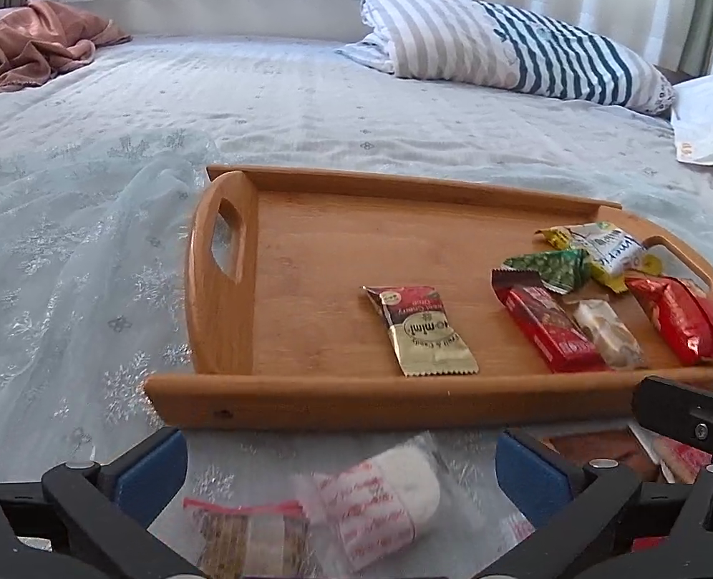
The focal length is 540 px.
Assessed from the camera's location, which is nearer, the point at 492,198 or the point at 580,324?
the point at 580,324

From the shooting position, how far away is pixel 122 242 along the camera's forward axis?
0.31 m

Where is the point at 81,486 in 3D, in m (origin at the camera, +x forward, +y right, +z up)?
(0.082, -0.049, -0.035)

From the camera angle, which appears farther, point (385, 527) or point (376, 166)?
point (376, 166)

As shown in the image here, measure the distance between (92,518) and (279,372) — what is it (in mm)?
167

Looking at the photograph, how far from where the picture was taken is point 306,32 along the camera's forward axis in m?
1.51

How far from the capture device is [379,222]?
387 mm

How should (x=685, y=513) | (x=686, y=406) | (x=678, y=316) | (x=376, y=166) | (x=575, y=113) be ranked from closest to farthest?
(x=685, y=513) < (x=686, y=406) < (x=678, y=316) < (x=376, y=166) < (x=575, y=113)

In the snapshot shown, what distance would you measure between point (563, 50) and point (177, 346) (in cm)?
134.8

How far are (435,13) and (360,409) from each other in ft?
3.96

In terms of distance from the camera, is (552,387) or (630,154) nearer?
(552,387)

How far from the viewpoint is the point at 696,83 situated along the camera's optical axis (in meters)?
1.25

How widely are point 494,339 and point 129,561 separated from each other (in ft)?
0.80

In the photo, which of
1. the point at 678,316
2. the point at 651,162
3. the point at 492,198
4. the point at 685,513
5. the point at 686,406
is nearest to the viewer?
the point at 685,513

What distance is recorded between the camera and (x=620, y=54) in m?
1.28

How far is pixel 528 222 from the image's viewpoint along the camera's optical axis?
0.43 m

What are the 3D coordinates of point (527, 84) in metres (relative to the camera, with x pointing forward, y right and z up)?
(1.178, 0.411, 0.496)

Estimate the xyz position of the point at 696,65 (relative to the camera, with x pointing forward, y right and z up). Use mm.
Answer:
(1559, 1255, 835)

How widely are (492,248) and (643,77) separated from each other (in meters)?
1.25

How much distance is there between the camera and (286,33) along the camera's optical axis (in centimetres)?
151.0

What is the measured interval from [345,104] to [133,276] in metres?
0.57

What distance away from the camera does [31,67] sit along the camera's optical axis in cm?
81.4

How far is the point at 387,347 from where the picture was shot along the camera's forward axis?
10.43 inches
